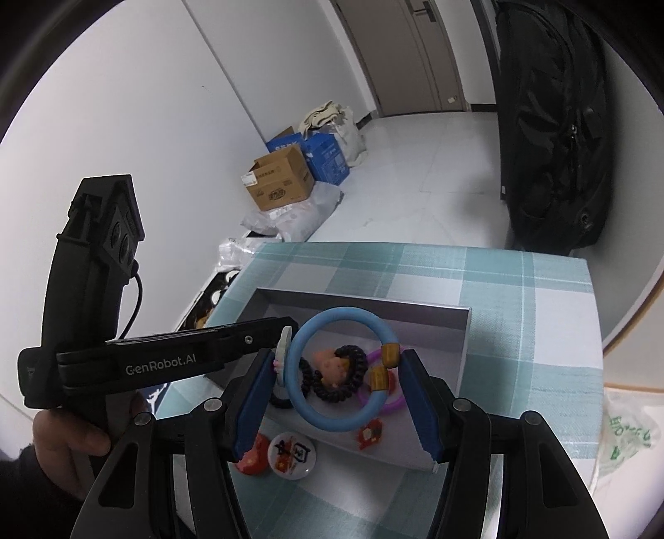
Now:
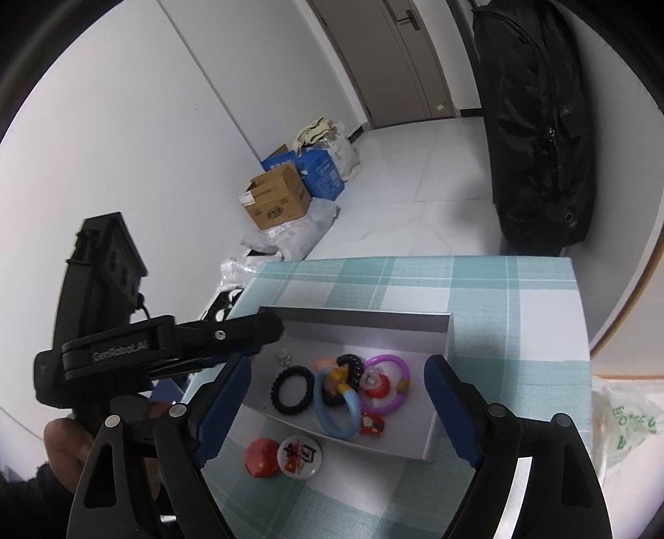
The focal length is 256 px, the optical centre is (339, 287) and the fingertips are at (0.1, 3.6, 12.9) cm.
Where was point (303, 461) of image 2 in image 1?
[295, 460]
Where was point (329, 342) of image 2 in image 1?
[331, 331]
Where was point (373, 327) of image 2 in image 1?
[381, 318]
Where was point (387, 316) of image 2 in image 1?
[396, 307]
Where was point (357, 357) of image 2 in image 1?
[360, 348]
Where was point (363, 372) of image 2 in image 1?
[368, 365]
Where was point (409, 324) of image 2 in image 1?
[421, 316]
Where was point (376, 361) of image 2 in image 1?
[381, 354]
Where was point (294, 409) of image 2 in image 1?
[287, 403]
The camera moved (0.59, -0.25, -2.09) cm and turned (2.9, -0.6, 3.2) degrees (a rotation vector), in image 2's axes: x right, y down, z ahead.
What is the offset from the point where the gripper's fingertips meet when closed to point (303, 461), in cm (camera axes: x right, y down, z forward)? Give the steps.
Same point in image 1: (295, 460)
Lens distortion: significant, but it mostly cancels in the depth
Corrected for the turn = (295, 460) rotated by (-2.9, 0.6, -3.2) degrees = (307, 481)
Parallax in y = 481 - 461 = 20 px
Pixels from centre = 481 - 287 = 194 px
Depth = (focal length × move down - pixels from centre × move ahead) / parallax = (256 × (-0.25) - 194 × (-2.09)) / 20 = (-64 - (-405.46)) / 20 = 341.46 / 20 = 17.1 cm
Right of the camera ≈ -2.9 cm
Down from the camera ≈ 14.1 cm
From the fingertips = (right, down, depth) - fingertips = (-2.9, 14.1, 17.1) - (0.1, 3.6, 12.9) = (-3.0, 10.5, 4.2) cm
If I closed now, would that point be between the fingertips? no
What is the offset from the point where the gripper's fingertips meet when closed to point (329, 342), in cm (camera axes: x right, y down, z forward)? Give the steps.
Same point in image 1: (331, 331)
Lens distortion: small
Corrected for the turn = (331, 331) rotated by (-2.9, 0.6, -3.2) degrees = (336, 345)
Parallax in x = 336 - 329 = 7 px, too small to triangulate
Estimated depth ≈ 25.7 cm
Right of the camera = (x - centre x) × depth / focal length = (329 - 339) × 25.7 / 256 = -1.0 cm
Down from the camera = (y - centre y) × depth / focal length = (342 - 287) × 25.7 / 256 = 5.5 cm
From the fingertips = (right, down, depth) - fingertips = (-1.0, 5.5, 25.7) - (0.1, 3.6, 12.9) = (-1.1, 1.9, 12.8) cm
If I closed now, would that point be between the fingertips? no
